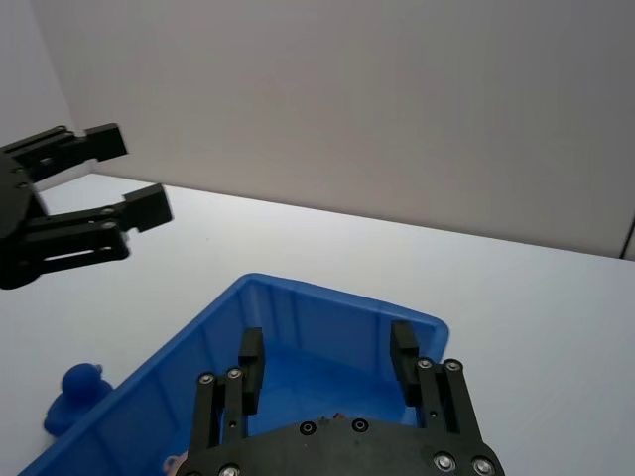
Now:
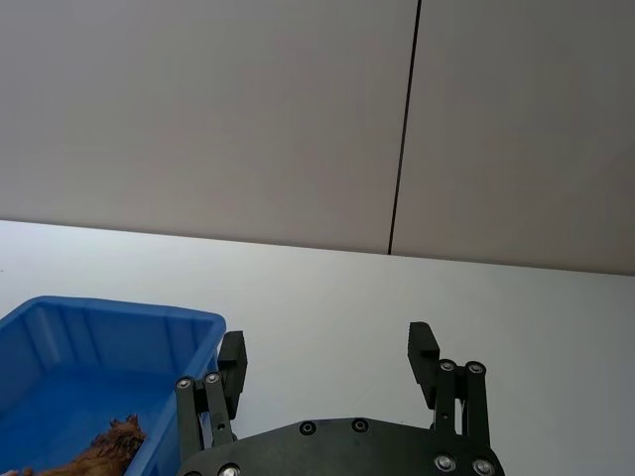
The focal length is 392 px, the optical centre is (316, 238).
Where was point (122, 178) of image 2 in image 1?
[311, 154]
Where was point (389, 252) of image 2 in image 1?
[621, 256]
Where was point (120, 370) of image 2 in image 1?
[320, 358]
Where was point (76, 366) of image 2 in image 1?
[278, 346]
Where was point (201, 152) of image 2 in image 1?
[397, 127]
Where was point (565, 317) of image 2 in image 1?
out of view
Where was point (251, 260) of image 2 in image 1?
[445, 250]
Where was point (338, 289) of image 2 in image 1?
[561, 297]
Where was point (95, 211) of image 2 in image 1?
[282, 187]
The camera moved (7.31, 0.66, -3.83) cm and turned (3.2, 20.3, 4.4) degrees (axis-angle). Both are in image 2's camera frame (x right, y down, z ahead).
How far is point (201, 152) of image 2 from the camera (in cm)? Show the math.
Same point in image 1: (397, 127)
Lens distortion: small
Without the rotation = (397, 127) rotated by (-3.2, -20.3, -4.4) degrees = (249, 151)
Shift in x = 249 − 201 = 48 px
Pixels from centre = 249 − 316 = -67 px
Depth = (focal length × move right − pixels from centre × move ahead) / shift = (392 × 7.31 − (-67) × (-3.83)) / 48 = (2865.52 − 256.61) / 48 = 2608.91 / 48 = 54.4 cm
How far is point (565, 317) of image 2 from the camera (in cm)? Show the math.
Same point in image 1: out of view, so can't triangulate
Estimated depth ≈ 44.7 cm
